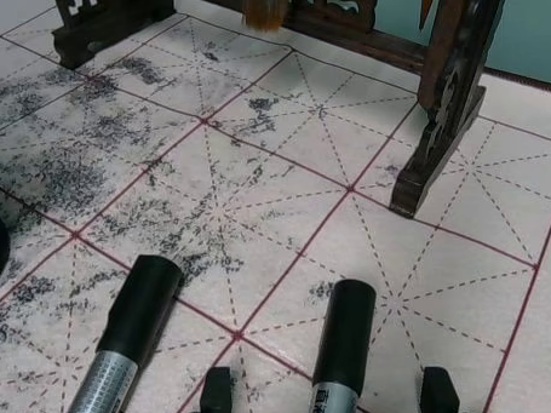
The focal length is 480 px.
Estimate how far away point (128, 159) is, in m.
0.264
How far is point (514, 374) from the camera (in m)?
0.188
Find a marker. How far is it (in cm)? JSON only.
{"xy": [139, 313], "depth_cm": 18.8}
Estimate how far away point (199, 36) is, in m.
0.349
